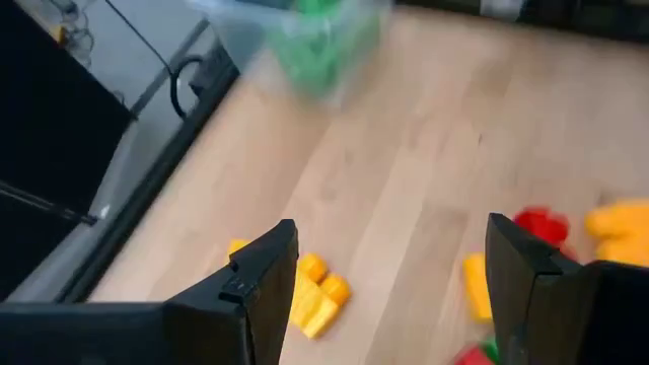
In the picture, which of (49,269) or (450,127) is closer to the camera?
(450,127)

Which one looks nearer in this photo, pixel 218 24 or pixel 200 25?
pixel 218 24

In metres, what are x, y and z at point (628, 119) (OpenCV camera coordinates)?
(0.332, -0.073, 0.358)

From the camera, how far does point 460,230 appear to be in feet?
1.097

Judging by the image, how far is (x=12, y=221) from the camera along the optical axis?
1134mm

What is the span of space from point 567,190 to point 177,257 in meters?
0.423

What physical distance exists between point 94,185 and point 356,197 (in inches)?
56.56

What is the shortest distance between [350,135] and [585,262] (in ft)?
0.886

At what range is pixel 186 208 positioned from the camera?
1.283 ft

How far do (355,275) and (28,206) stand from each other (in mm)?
1361

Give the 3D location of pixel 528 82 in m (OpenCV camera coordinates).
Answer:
(0.246, -0.125, 0.397)

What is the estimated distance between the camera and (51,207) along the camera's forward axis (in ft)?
3.972

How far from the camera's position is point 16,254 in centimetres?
119.4

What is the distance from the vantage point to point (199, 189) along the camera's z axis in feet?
1.311

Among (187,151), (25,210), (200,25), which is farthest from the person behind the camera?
(200,25)

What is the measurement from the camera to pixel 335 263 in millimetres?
339

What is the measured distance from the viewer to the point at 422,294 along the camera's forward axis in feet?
1.030

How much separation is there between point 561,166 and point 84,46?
2.426 metres

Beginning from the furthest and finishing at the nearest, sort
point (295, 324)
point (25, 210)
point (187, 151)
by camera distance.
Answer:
point (25, 210) → point (187, 151) → point (295, 324)

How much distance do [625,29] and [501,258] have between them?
483 millimetres

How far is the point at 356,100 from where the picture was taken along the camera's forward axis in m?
0.422

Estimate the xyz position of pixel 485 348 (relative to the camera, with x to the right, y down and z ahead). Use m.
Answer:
(0.132, 0.136, 0.271)

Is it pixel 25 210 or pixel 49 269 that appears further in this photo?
pixel 49 269
